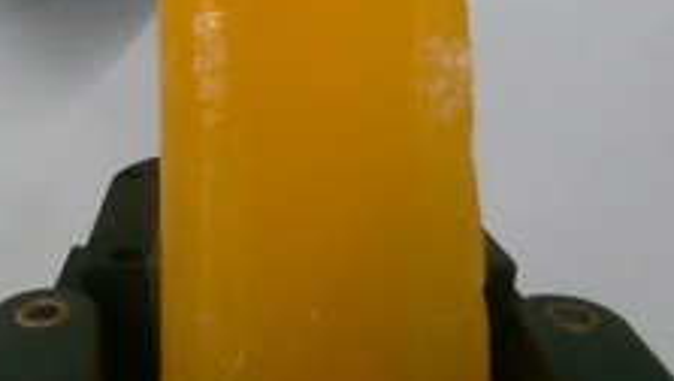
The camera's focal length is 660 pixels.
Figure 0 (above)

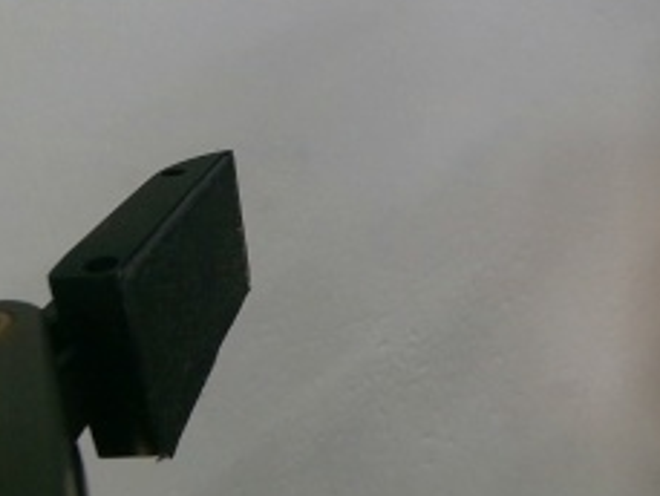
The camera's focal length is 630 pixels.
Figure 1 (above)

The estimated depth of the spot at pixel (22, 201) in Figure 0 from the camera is 0.22 meters.
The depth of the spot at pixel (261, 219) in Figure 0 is 0.07 meters.
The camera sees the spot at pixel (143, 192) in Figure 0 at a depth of 0.10 meters.
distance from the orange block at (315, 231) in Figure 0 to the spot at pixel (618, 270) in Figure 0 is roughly 0.19 meters
